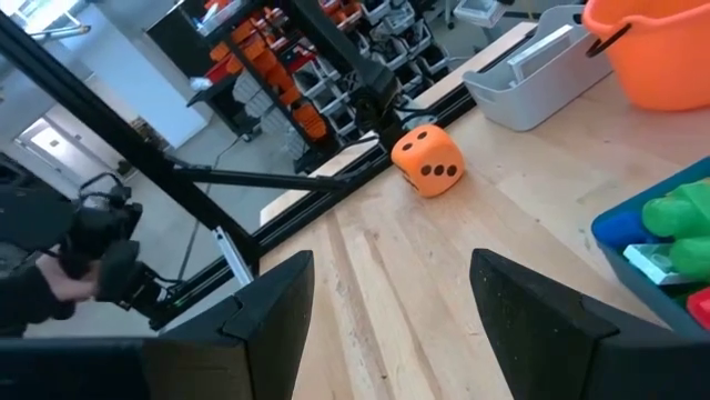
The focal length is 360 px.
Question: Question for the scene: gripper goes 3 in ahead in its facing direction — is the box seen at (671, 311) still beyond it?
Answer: yes

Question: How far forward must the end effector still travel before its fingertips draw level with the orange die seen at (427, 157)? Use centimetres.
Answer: 40.4

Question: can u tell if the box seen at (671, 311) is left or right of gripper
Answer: right

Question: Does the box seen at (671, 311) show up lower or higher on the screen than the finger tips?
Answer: lower

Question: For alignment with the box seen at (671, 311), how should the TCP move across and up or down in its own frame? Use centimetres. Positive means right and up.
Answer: [21.3, -10.5]

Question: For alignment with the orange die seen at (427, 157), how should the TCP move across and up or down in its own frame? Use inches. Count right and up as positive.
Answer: [3.5, -2.5]

